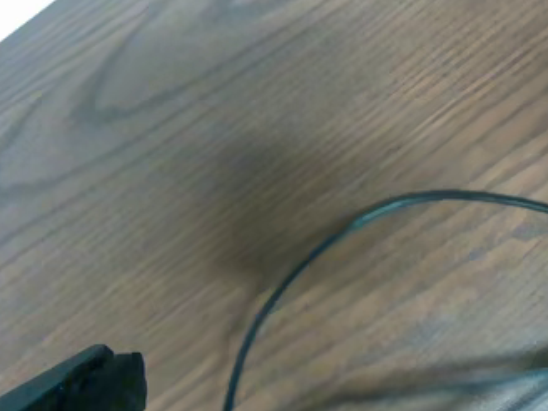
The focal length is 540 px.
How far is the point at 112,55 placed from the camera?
388mm

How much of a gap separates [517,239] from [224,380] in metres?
0.172

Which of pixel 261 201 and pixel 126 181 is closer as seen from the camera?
pixel 261 201

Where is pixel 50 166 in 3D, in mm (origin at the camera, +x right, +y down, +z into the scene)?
(-140, -26, 376)

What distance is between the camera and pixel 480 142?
0.956ft

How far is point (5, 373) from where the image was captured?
1.120ft

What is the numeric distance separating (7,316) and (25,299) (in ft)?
0.046

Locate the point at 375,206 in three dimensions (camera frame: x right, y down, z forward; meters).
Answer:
(0.057, 0.001, 0.300)

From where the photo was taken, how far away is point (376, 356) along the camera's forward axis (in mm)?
277

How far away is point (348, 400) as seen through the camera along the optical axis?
0.276 meters

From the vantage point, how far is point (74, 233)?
0.355 m

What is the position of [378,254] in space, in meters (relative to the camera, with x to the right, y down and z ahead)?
(0.057, 0.027, 0.292)

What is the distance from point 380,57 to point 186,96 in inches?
4.97

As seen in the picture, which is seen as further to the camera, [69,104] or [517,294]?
[69,104]

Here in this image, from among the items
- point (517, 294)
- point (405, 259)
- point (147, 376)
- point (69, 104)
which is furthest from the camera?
point (69, 104)

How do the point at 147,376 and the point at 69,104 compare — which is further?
the point at 69,104

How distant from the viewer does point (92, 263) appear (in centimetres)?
34.5

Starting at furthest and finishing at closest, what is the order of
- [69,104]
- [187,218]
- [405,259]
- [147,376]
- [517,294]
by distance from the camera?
[69,104]
[187,218]
[147,376]
[405,259]
[517,294]

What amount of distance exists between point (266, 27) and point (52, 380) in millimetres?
305

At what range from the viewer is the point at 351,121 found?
0.320 meters

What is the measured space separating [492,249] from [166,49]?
0.247 meters

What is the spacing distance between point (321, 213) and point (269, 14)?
0.470 feet

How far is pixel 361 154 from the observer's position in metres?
0.312
